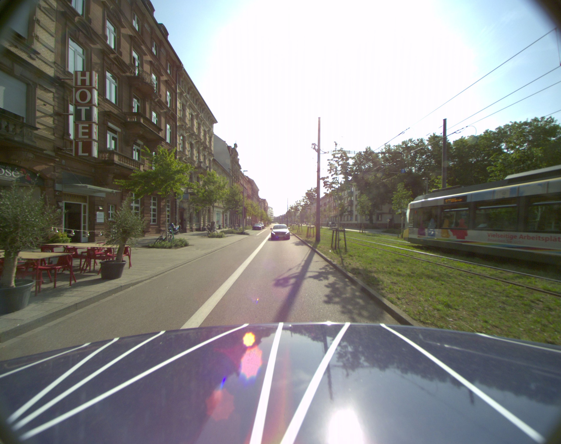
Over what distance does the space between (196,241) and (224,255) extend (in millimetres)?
7229

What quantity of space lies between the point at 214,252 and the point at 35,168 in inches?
359

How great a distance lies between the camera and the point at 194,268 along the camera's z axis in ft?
24.3

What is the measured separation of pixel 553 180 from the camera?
631 cm

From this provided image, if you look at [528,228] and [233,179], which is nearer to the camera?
[528,228]

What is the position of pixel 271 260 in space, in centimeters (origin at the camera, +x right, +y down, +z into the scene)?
(-47, 163, 881)

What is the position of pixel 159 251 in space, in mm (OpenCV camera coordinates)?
(-6612, 1484, 10635)

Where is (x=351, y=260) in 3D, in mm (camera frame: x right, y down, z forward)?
(3055, 1573, 8654)

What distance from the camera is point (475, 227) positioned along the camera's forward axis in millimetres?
8592

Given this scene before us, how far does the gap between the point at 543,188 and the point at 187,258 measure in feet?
44.4

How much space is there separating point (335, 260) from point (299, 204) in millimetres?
22570

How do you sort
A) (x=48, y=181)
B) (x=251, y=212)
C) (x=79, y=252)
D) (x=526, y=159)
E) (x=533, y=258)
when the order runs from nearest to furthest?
1. (x=79, y=252)
2. (x=533, y=258)
3. (x=48, y=181)
4. (x=526, y=159)
5. (x=251, y=212)

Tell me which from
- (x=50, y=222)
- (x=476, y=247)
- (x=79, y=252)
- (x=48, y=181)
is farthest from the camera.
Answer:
(x=48, y=181)

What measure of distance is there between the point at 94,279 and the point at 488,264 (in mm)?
14362

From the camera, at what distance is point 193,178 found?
26.3 m

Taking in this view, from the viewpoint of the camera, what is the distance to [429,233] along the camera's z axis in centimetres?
1140

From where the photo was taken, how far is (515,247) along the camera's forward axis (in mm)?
7086

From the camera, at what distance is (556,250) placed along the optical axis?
605 cm

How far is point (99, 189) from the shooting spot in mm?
12602

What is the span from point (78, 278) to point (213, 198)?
1444 cm

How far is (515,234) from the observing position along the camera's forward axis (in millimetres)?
7164

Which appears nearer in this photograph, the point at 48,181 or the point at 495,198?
the point at 495,198
